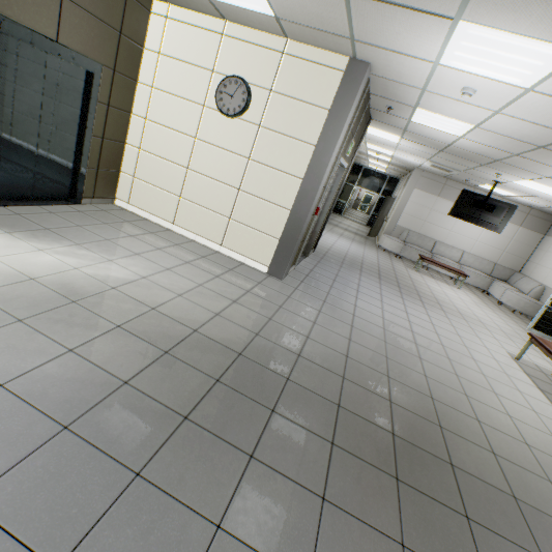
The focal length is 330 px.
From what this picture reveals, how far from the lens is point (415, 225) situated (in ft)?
44.7

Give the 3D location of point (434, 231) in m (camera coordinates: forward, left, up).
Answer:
(13.48, -6.18, 1.73)

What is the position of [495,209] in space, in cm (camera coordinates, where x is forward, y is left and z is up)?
(1001, -629, 189)

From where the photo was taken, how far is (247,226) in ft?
18.3

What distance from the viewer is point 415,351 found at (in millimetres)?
4843

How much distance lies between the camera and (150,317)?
312 cm

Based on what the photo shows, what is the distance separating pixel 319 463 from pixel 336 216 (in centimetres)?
1896

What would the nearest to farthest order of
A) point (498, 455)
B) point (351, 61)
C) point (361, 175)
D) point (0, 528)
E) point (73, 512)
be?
point (0, 528), point (73, 512), point (498, 455), point (351, 61), point (361, 175)

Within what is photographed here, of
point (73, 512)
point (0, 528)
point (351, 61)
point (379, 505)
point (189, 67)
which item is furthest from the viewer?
point (189, 67)

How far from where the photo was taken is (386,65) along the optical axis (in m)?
4.49

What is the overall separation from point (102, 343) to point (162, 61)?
4.91 m

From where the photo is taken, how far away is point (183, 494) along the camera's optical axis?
1705 millimetres

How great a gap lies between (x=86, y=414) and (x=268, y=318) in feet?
7.91

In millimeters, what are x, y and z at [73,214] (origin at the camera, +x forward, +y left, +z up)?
(4836, 3058, 914)

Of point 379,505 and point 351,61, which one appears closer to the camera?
point 379,505

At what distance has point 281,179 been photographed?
5258 millimetres

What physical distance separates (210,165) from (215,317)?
9.90 feet

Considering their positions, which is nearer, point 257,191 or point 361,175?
point 257,191

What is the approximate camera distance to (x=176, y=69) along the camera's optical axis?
5322 millimetres

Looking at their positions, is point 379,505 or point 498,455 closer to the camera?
point 379,505

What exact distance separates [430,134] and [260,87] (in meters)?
4.06

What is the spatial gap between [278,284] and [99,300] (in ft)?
9.35

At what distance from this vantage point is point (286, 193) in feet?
17.3
